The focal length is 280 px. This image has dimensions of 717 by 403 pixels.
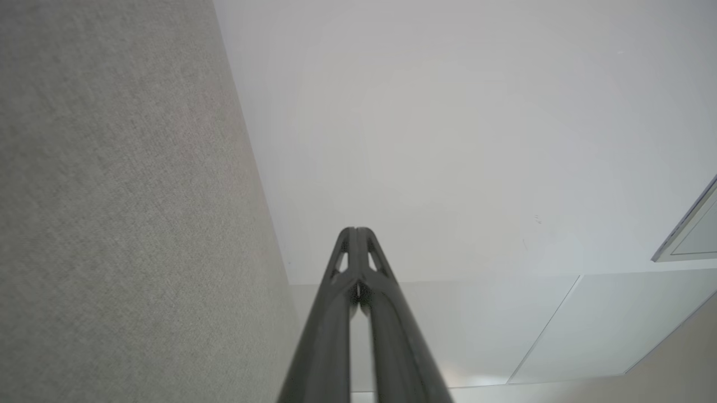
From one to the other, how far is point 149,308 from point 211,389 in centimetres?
11.5

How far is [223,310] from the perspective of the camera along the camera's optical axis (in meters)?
0.254

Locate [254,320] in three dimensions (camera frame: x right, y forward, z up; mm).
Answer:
(-118, 318, -150)

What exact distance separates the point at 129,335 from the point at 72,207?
3.19 inches

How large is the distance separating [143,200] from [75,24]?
0.099 metres

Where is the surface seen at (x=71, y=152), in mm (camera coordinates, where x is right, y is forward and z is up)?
(-139, 130, 19)

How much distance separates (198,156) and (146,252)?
88mm

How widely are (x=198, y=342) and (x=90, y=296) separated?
105mm

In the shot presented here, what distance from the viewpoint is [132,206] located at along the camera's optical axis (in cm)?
16.3

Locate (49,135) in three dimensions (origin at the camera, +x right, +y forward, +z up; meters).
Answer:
(-0.141, 0.120, 0.026)

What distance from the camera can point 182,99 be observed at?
213 mm

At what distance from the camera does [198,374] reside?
0.216 metres

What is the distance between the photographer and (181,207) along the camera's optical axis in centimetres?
20.5

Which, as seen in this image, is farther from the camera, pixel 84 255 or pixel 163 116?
pixel 163 116

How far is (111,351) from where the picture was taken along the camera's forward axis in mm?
145

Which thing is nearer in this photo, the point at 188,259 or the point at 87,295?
the point at 87,295

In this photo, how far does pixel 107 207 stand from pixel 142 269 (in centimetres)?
4.4

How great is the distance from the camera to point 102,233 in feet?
0.474

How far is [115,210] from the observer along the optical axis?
152mm

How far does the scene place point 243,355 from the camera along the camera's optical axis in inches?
11.37

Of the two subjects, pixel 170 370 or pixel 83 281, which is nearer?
pixel 83 281
